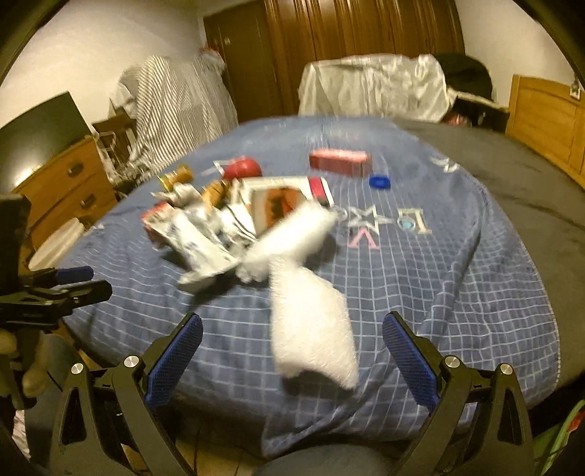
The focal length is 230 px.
**Tell me the distance from the viewpoint to pixel <374, 276>. Report lengths in centimetres.**
Around 20.3 cm

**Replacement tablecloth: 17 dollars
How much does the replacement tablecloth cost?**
The replacement tablecloth costs 17 dollars.

**Depth-wise, the blue lined blanket at <457, 293> or pixel <230, 86>: which comes first?**
The blue lined blanket at <457, 293>

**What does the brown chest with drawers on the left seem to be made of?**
It seems to be made of wood.

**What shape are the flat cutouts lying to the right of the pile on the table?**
Star-shaped

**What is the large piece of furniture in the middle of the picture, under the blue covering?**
A table

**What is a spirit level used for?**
A spirit level is used to check whether a surface is perfectly horizontal or vertical.

**I'd like to know which is nearer the camera: the white paper towel at <311, 330> or the small blue cap at <380, 182>.**
The white paper towel

